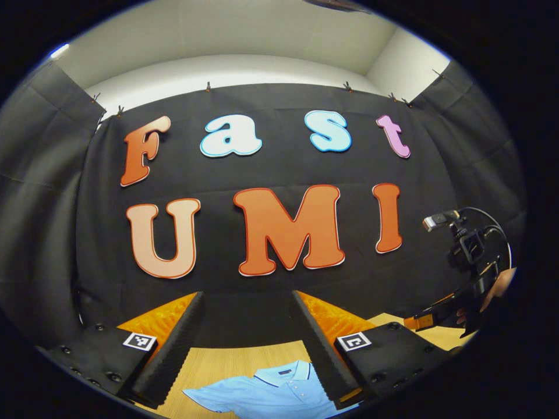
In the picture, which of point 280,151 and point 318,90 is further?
point 318,90

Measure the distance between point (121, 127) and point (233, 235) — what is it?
941 mm

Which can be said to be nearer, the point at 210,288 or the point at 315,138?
the point at 210,288

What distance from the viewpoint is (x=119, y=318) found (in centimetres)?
41.7

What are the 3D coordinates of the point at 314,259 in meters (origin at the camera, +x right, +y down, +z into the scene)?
(0.118, 0.182, 0.577)

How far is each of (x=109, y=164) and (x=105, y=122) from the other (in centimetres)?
45.7

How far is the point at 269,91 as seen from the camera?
0.74 m

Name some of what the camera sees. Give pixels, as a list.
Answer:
- collar (282, 373)

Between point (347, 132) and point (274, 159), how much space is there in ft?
1.21

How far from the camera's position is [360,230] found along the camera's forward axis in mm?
612

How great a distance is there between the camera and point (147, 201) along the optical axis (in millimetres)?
560

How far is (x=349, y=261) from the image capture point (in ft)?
1.95

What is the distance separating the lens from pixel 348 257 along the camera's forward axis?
59.4cm

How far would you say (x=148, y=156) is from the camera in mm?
610

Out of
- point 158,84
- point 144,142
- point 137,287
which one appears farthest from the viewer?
point 158,84

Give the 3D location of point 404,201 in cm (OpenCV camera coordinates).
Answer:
(54.8, -4.3, 67.0)

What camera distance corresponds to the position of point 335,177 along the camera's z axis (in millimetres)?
644

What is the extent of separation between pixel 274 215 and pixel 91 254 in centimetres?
79.2
